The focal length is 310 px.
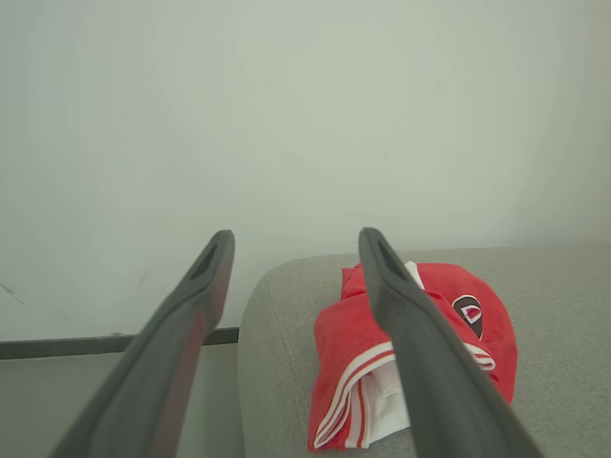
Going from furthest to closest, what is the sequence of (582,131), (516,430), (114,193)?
1. (582,131)
2. (114,193)
3. (516,430)

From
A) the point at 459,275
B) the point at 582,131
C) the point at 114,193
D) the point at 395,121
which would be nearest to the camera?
the point at 459,275

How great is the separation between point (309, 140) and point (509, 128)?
491 millimetres

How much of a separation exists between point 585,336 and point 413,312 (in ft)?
1.459

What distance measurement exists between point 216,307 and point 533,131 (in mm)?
963

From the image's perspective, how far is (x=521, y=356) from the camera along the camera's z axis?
0.338 m

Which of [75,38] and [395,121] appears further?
[395,121]

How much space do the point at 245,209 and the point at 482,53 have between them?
593 millimetres

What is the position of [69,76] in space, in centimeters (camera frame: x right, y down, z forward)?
(-40.3, -26.3, 52.0)

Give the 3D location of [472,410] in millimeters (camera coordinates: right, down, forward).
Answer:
(31, 33, 57)

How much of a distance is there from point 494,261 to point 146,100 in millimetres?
675

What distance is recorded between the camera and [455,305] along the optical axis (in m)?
0.284

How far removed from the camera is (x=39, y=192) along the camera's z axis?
0.570m

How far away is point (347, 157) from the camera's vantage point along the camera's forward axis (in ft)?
2.343

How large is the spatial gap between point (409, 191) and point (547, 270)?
0.332 m

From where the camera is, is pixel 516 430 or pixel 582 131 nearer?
pixel 516 430

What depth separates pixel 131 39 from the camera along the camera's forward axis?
20.76 inches

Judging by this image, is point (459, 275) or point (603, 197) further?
point (603, 197)

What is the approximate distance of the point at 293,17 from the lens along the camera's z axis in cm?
58.3

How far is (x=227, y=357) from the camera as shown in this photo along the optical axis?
77.8 centimetres

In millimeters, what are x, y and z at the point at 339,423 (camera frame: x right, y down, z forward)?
(28, 160, 251)

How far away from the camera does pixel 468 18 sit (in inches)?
26.19

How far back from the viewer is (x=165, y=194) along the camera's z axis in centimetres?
63.9
